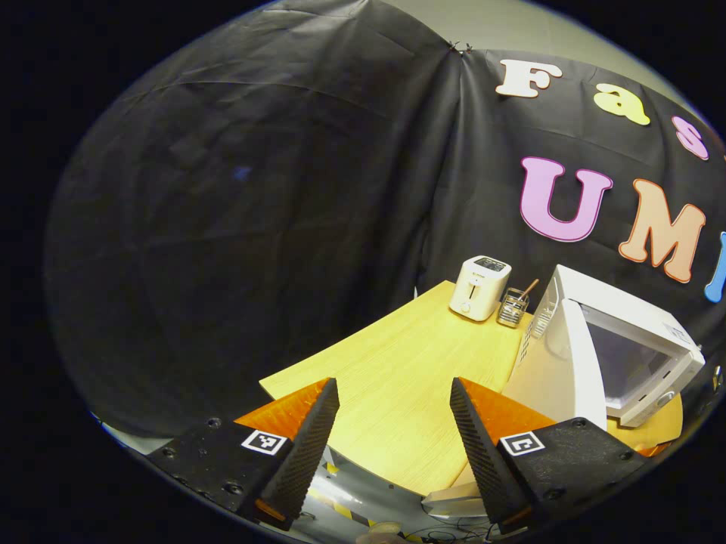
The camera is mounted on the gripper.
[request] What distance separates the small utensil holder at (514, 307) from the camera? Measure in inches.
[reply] 22.7 in
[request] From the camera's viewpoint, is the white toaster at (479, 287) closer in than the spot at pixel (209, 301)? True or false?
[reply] false
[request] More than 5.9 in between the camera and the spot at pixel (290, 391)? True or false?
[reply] true
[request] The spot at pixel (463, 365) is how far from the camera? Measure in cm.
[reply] 43.1 cm
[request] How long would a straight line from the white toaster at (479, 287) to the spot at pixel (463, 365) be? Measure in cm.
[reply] 24.5 cm
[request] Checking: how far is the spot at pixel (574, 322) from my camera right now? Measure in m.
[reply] 0.201 m
